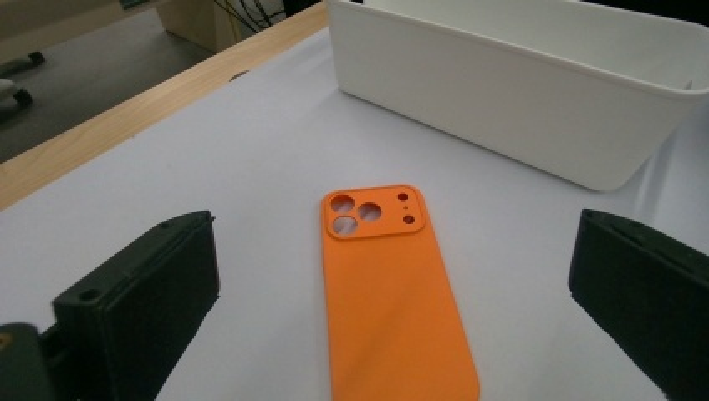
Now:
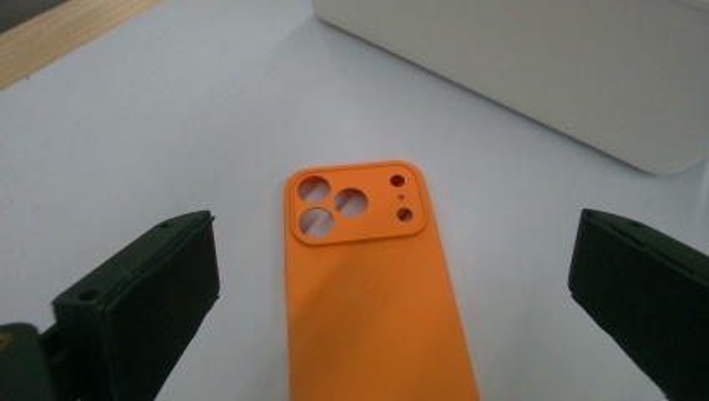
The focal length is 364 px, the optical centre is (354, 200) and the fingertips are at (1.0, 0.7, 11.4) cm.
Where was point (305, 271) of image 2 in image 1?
[337, 257]
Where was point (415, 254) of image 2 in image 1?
[417, 245]
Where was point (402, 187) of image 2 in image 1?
[406, 201]
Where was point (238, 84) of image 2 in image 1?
[283, 137]
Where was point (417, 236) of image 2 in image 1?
[418, 233]
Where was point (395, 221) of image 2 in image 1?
[402, 223]
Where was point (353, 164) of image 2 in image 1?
[370, 187]
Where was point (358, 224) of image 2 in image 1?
[375, 225]
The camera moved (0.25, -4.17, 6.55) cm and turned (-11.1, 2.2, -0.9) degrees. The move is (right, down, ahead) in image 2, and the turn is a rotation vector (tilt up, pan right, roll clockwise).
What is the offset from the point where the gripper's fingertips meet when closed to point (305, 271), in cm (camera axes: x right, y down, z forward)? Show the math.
Same point in image 1: (337, 257)
Lens distortion: small
Without the rotation = (337, 257) rotated by (11.1, -2.2, 0.9) degrees = (323, 186)
Shift in y = 186 − 271 = -85 px
Pixels from centre = 186 − 200 = -14 px
Depth = (focal length × move down − pixels from centre × move ahead) / shift = (364 × (-4.17) − (-14) × 6.55) / (-85) = (-1517.88 − (-91.7)) / (-85) = -1426.18 / (-85) = 16.8 cm
Right of the camera = (x − centre x) × depth / focal length = (305 − 354) × 16.8 / 364 = -2.3 cm
Down from the camera = (y − centre y) × depth / focal length = (271 − 200) × 16.8 / 364 = 3.3 cm
From the fingertips = (right, down, depth) − fingertips = (-2.3, 3.3, 16.8) − (1.0, 0.7, 11.4) = (-3.3, 2.6, 5.4) cm
Is that point where the fingertips would close? no
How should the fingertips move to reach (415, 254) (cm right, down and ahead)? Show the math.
Same point in image 1: (417, 245)
Lens distortion: small
Without the rotation = (417, 245) rotated by (11.1, -2.2, 0.9) degrees = (402, 175)
Shift in y = 175 − 254 = -79 px
Pixels from centre = 175 − 200 = -25 px
Depth = (focal length × move down − pixels from centre × move ahead) / shift = (364 × (-4.17) − (-25) × 6.55) / (-79) = (-1517.88 − (-163.75)) / (-79) = -1354.13 / (-79) = 17.1 cm
Right of the camera = (x − centre x) × depth / focal length = (415 − 354) × 17.1 / 364 = 2.9 cm
Down from the camera = (y − centre y) × depth / focal length = (254 − 200) × 17.1 / 364 = 2.5 cm
From the fingertips = (right, down, depth) − fingertips = (2.9, 2.5, 17.1) − (1.0, 0.7, 11.4) = (1.9, 1.8, 5.7) cm
Is that point where the fingertips would close? no
